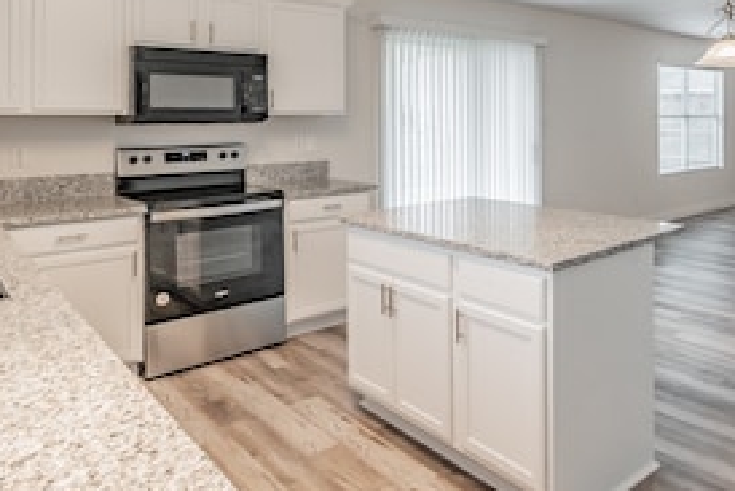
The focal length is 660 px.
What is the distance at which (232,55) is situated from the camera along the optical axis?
12.4 feet

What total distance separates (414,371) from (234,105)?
1904 millimetres

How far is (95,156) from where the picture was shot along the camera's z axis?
12.8 ft

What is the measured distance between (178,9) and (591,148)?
4308 mm

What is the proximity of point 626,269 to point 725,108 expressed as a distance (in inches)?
290

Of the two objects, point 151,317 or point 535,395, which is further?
point 151,317

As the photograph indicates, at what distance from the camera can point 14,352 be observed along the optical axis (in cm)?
149

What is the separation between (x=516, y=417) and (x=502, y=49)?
12.9 feet

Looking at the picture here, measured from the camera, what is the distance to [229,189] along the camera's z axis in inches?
162

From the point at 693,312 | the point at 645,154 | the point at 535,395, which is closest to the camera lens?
the point at 535,395

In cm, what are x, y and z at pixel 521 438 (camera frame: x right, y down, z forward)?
(54, 62, 231)

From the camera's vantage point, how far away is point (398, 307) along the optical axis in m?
2.79

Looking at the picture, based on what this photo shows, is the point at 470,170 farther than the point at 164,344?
Yes

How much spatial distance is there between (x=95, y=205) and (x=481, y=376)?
87.9 inches

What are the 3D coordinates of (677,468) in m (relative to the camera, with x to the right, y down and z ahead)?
(1.20, 0.84, 2.56)

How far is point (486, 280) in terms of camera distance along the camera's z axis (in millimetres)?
2331

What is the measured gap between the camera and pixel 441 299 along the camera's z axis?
2550 millimetres

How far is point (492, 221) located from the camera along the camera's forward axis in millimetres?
2701

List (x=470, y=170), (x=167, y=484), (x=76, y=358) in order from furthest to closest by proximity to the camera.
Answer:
(x=470, y=170) > (x=76, y=358) > (x=167, y=484)

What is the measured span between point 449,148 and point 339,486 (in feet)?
10.4

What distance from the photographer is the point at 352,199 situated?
13.8 feet

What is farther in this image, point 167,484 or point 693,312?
point 693,312

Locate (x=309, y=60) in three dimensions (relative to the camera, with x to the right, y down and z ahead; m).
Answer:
(-0.33, -1.17, 4.12)
